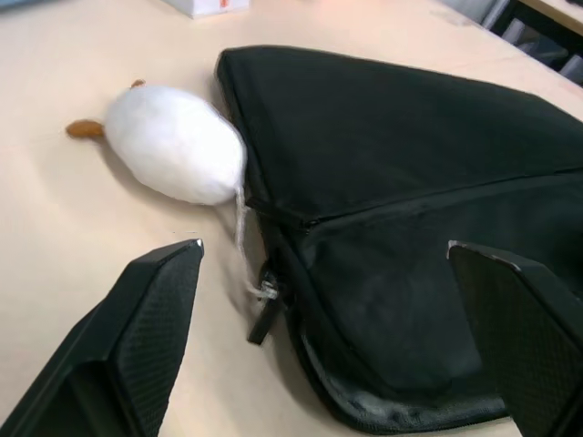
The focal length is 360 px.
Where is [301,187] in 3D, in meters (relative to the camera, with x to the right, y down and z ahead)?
(0.005, -0.016, 0.188)

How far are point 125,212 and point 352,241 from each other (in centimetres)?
11.8

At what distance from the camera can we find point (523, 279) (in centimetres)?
7.0

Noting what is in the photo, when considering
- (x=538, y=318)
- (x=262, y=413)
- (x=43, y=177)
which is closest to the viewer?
(x=538, y=318)

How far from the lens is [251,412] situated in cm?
13.6

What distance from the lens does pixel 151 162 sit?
19.1cm

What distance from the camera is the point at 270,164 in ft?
0.66

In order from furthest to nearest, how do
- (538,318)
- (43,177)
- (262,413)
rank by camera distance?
(43,177) → (262,413) → (538,318)

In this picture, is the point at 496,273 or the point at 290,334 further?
the point at 290,334

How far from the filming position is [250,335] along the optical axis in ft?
0.52

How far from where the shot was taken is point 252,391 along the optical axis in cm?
14.2

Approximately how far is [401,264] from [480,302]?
0.275ft

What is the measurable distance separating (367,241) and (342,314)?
41 mm

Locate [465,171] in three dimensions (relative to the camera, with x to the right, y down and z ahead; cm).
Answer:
(10.7, -2.9, 22.3)

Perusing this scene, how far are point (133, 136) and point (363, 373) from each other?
0.16 metres

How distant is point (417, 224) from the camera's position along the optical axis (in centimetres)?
18.6

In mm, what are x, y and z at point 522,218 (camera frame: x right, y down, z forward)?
(130, 1, 203)

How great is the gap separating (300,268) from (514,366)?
99 millimetres

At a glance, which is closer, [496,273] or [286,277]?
[496,273]

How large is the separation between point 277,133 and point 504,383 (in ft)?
0.58

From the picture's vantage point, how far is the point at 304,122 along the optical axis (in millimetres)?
232

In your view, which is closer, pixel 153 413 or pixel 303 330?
pixel 153 413

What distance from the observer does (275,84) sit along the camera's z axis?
26.2 cm
